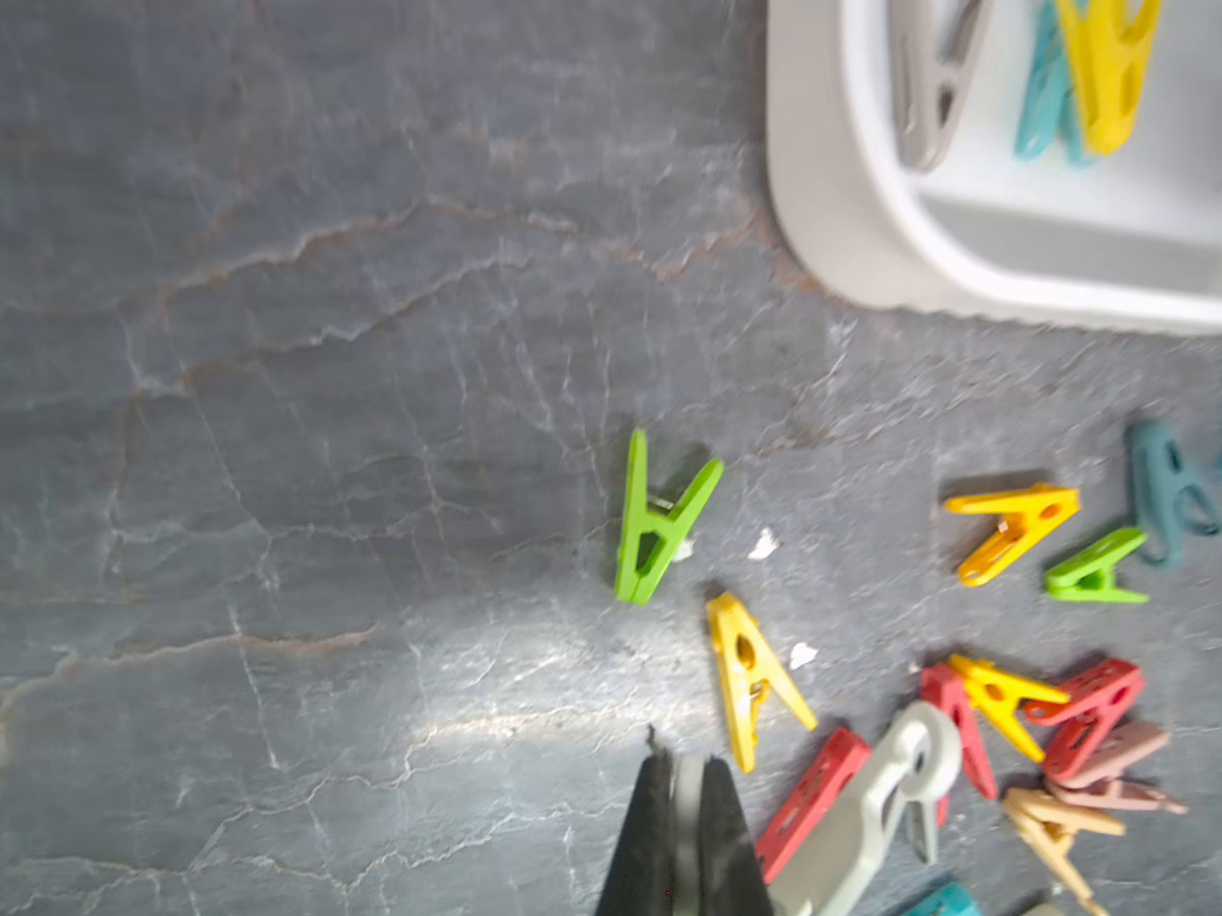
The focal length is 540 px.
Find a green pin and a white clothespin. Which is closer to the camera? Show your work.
Green pin: at (1083, 580), depth ≈ 22.2 cm
White clothespin: at (933, 71), depth ≈ 16.7 cm
Compare the depths: 16.7 < 22.2
Closer to the camera: white clothespin
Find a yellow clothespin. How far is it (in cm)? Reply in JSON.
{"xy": [751, 668], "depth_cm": 17.3}
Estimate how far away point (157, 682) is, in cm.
13.6
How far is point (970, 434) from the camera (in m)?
0.20
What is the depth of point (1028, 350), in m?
0.21
